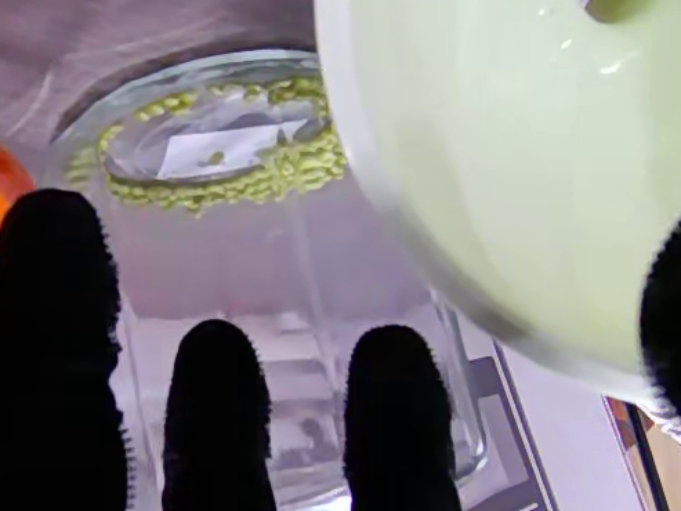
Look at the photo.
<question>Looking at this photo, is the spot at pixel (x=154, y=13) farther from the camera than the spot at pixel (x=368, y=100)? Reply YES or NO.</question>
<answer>YES.</answer>
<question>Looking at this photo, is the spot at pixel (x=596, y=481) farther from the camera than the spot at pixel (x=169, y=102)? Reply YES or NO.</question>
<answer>YES.</answer>
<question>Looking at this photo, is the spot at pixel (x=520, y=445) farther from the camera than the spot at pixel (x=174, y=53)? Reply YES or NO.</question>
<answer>YES.</answer>
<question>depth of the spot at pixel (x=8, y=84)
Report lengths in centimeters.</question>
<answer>The spot at pixel (x=8, y=84) sits about 18.5 cm away.</answer>
